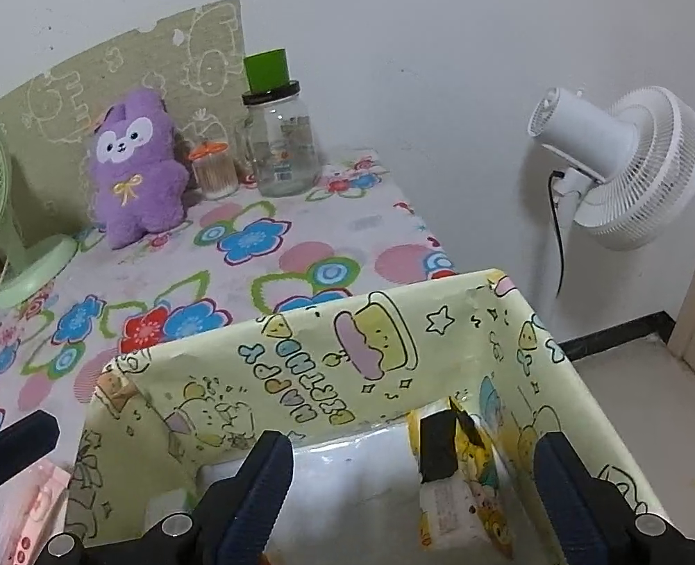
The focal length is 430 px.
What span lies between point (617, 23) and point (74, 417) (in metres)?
0.959

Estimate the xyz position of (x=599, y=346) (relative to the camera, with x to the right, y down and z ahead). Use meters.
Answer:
(0.724, 0.173, 1.073)

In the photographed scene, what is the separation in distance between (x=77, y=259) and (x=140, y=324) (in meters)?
0.278

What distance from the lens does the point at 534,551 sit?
15.2 centimetres

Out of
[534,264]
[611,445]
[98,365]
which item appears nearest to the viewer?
[611,445]

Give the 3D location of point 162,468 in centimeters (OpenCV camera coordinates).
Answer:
(-9.5, 8.8, 18.4)

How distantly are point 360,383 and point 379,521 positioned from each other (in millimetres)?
70

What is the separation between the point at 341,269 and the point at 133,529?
0.916 ft

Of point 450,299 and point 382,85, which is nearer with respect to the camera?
point 450,299

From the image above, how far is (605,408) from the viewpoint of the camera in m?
0.958

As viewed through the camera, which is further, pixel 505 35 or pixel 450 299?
pixel 505 35

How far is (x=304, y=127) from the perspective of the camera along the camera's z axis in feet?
1.670

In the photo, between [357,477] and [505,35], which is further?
[505,35]

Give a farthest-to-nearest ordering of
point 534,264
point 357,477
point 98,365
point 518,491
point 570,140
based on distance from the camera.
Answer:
point 534,264, point 570,140, point 98,365, point 357,477, point 518,491

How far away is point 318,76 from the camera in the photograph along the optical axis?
0.593 meters

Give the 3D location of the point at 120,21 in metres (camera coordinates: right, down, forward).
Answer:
(-0.348, -0.389, 0.480)

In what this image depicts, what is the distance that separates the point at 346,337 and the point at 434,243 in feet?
0.762

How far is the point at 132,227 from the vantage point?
0.516 m

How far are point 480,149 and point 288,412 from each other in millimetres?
628

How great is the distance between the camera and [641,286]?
949 millimetres

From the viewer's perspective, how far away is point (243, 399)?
194mm

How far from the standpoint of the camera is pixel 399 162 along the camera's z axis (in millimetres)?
688

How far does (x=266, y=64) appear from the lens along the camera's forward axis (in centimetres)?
45.4
